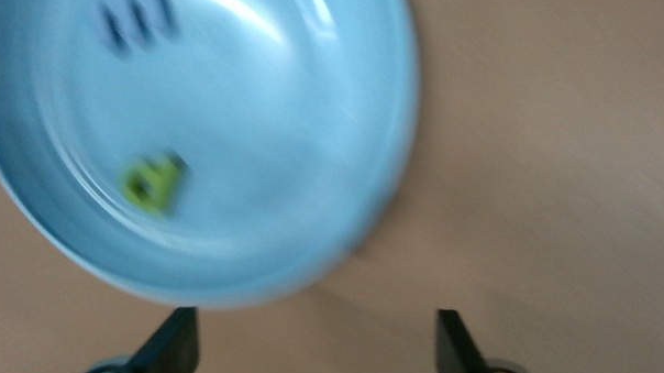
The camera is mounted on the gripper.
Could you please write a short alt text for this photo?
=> A blurry view of a blue plate with a green piece and a bluish-purple piece on it, on a brown surface.
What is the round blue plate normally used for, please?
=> Serving or holding food
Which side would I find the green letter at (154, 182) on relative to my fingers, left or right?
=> Left.
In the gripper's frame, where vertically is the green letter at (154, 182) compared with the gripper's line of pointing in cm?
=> 5.5 centimetres up.
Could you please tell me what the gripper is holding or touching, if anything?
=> Nothing
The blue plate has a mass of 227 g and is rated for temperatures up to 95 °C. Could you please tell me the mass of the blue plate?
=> 227 g
